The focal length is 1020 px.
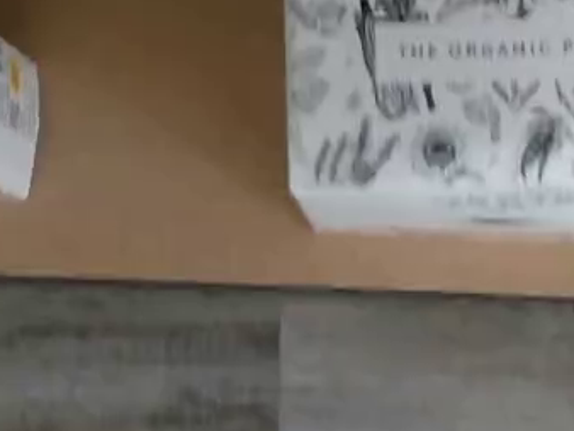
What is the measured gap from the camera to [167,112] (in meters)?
0.43

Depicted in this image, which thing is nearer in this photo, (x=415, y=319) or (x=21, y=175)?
(x=21, y=175)

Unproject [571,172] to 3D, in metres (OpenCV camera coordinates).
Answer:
(0.066, -0.010, 0.236)

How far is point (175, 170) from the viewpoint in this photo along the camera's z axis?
0.42 metres

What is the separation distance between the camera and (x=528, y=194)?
0.25 meters

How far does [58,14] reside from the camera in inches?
17.07

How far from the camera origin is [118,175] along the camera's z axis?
42.6cm

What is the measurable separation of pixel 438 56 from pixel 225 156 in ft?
0.65

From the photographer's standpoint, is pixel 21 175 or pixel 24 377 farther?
pixel 24 377

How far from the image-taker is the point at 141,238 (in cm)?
42.5

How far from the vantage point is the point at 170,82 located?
42.8 centimetres

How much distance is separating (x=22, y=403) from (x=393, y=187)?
0.31 m

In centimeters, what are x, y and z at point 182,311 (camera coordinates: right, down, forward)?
(-5.0, 4.6, 49.6)

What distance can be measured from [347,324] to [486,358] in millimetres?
67

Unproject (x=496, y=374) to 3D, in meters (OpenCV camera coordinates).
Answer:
(0.098, 0.074, 0.484)

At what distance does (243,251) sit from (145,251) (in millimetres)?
41

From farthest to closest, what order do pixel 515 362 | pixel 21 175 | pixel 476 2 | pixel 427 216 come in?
pixel 515 362, pixel 21 175, pixel 427 216, pixel 476 2

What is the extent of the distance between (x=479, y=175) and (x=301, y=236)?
0.617 feet

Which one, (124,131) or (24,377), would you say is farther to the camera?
(24,377)

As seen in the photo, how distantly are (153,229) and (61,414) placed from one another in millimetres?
124

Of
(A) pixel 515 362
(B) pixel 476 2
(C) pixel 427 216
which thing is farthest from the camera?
(A) pixel 515 362

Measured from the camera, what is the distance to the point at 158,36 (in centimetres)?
43.1

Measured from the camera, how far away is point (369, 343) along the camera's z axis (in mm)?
489
